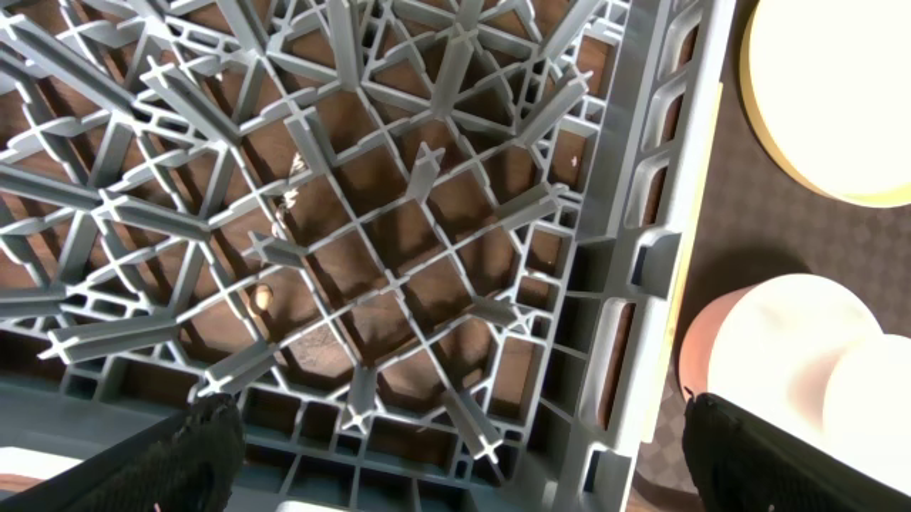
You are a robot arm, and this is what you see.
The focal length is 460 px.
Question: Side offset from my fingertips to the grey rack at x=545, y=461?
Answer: 1.9 inches right

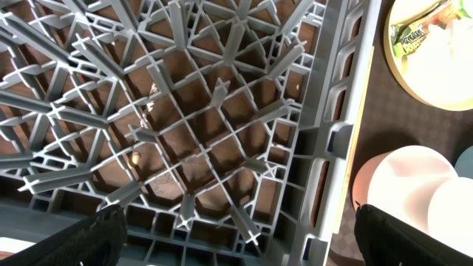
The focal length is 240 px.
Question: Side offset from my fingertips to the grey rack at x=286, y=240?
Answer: 2.0 inches right

